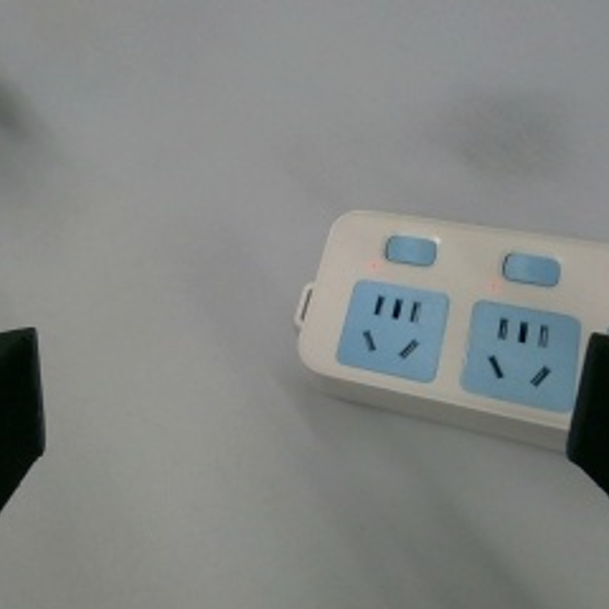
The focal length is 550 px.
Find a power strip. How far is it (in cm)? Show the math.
Location: (452, 310)
Opposite edges: (529, 439), (558, 238)
Span in pixels = sqrt((558 - 529)^2 + (439 - 238)^2) = 203 px
True span ≈ 7.2 cm
Distance = focal length * true span / span in pixels = 550 * 7.2 / 203 = 19.5 cm
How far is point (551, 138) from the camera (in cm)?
24.8
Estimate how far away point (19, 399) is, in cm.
8.6
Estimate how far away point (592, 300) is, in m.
0.184
